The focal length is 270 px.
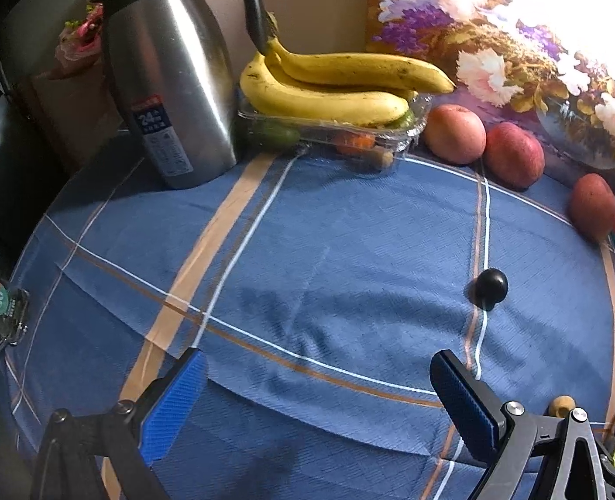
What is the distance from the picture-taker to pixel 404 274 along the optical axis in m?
0.193

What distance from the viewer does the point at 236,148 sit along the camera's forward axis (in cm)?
27.4

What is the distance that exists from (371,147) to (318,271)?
0.436 ft

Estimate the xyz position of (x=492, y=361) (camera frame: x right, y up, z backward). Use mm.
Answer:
(135, -79, -149)

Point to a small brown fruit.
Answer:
[561,405]

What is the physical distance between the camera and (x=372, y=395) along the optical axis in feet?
0.492

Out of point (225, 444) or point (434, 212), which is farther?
point (434, 212)

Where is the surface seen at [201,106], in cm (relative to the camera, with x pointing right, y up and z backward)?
(-10.0, 13.7, -21.2)

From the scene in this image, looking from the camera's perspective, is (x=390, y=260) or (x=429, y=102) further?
(x=429, y=102)

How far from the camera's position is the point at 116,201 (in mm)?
282

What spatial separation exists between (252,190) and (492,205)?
0.243m

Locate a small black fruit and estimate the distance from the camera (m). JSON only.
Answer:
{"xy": [491, 285], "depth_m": 0.165}

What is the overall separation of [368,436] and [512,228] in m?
0.227

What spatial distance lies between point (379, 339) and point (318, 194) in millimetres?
139

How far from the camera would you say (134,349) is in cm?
17.8

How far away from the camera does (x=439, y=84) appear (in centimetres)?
19.9

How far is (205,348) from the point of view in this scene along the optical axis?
176 mm

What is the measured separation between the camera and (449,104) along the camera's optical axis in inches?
9.44

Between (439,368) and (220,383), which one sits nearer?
(439,368)

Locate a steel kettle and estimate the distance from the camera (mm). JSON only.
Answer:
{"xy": [168, 77], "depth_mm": 172}
